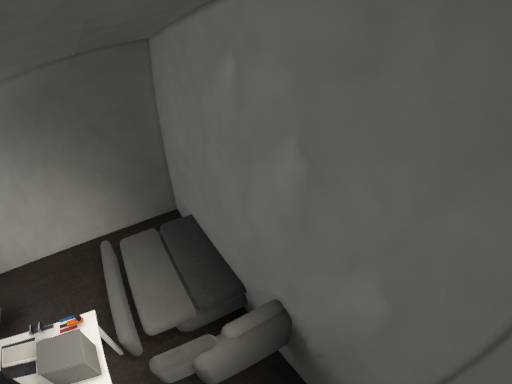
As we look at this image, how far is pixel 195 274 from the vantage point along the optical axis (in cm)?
234.4

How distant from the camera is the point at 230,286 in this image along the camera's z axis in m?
2.22

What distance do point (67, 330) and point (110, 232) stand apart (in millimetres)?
2370

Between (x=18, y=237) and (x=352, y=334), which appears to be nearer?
(x=352, y=334)

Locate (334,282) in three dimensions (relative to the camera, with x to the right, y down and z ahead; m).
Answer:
(0.353, 0.407, 1.054)

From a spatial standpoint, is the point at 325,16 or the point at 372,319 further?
the point at 372,319

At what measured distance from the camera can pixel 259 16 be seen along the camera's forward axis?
0.90m

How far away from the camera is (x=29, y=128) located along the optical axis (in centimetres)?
226.3

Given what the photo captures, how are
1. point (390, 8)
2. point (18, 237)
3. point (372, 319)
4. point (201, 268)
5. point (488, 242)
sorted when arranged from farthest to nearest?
point (18, 237), point (201, 268), point (372, 319), point (390, 8), point (488, 242)

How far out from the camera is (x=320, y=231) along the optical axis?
104.0 centimetres

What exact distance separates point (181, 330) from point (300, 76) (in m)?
2.26

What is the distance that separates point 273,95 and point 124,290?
2.61m

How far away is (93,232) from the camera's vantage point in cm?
339.6

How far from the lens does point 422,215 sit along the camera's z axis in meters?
0.60

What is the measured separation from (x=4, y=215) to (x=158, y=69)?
310.2 centimetres

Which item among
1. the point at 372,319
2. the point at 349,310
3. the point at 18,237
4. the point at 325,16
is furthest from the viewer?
the point at 18,237

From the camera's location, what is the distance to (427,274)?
0.62 m

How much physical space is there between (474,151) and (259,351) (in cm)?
171.6

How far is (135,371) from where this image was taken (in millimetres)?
1806

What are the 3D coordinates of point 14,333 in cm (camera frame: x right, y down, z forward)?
(-306.7, 179.7, 178.7)

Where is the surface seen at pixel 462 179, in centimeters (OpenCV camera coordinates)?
(50.2, -3.0, 47.2)

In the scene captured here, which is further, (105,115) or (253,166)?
(105,115)

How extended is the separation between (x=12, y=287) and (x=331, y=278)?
438.1 centimetres
